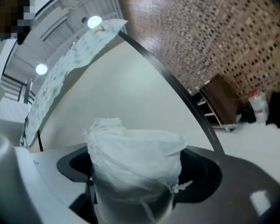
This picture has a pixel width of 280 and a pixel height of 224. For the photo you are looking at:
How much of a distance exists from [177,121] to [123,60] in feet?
0.835

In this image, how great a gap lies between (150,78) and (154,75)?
0.050ft

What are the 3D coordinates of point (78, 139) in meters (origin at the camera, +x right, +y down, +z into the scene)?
(-0.223, 0.104, 0.236)

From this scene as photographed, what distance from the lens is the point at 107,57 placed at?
252 mm

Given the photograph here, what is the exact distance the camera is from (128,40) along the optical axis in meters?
0.245

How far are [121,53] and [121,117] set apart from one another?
230 millimetres

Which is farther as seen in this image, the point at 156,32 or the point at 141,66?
the point at 156,32

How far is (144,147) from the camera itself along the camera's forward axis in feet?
0.213

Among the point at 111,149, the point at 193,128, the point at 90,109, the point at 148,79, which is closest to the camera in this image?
the point at 111,149

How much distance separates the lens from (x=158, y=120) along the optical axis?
0.190 m

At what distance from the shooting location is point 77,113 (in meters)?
0.249

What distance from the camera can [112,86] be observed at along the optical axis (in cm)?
22.8

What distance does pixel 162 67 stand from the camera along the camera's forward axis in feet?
0.681

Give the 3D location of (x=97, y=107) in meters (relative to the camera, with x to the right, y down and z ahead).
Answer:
(-0.134, -0.012, 0.231)

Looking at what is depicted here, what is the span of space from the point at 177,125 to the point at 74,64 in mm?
453

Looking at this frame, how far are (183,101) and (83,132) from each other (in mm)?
324

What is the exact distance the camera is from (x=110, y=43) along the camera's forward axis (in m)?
0.263

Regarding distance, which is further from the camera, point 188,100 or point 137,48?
point 137,48

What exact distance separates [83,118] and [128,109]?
174 mm

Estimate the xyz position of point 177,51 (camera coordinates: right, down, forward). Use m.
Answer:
(1.022, -1.561, 1.613)

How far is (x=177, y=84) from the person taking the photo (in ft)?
0.637

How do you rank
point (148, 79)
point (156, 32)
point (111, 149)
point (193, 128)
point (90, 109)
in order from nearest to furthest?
1. point (111, 149)
2. point (193, 128)
3. point (148, 79)
4. point (90, 109)
5. point (156, 32)

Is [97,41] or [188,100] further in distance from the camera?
[97,41]
